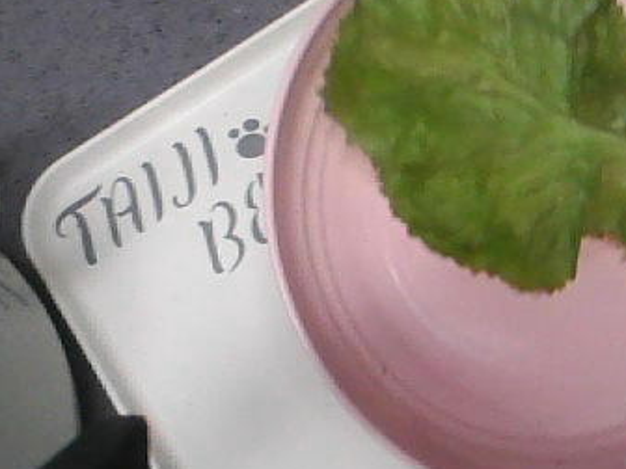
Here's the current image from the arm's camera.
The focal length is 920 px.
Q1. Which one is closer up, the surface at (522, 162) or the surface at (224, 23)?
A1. The surface at (522, 162)

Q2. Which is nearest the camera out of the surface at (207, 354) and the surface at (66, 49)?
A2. The surface at (207, 354)

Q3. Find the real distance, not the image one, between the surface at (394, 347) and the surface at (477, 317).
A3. About 4 cm

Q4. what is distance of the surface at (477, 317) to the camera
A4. About 37 cm

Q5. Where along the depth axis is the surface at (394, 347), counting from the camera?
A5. About 37 cm

